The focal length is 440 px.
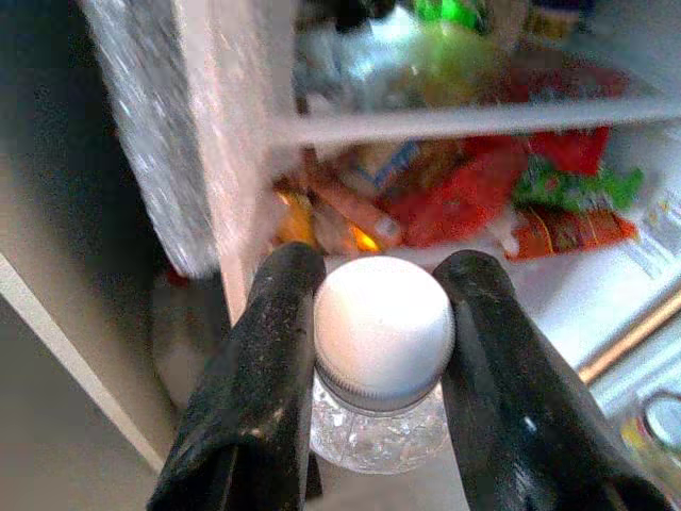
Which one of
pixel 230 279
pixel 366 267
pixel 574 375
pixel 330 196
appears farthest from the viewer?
pixel 330 196

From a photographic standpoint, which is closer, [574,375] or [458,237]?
[574,375]

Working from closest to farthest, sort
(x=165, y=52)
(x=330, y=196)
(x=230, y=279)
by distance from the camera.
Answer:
(x=165, y=52) < (x=230, y=279) < (x=330, y=196)

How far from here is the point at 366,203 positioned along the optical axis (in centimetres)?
57.9

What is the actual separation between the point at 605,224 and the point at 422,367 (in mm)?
688

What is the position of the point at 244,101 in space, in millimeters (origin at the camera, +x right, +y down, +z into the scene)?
(-61, -96, 269)

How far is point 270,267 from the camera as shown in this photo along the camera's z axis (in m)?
0.09

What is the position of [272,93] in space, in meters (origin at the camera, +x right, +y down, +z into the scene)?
(-0.056, -0.130, 0.348)

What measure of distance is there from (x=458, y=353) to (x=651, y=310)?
73.9cm

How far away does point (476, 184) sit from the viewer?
569 mm

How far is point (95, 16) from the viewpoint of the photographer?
18.3 cm

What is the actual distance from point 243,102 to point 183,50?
0.07 metres

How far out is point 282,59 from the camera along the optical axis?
34.2cm

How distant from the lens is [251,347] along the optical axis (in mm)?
65

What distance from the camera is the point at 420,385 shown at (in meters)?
0.08

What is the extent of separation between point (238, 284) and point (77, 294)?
0.19 metres

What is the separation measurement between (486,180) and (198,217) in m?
0.41

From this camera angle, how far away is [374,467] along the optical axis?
0.395ft

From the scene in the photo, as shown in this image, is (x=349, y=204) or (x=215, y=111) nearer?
(x=215, y=111)

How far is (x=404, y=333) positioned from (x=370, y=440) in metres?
0.05

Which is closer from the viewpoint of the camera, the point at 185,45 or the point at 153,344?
the point at 185,45

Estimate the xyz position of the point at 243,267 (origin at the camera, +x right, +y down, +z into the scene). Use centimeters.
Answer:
(-7.7, 0.9, 33.5)

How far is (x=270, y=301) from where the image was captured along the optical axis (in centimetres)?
7.5
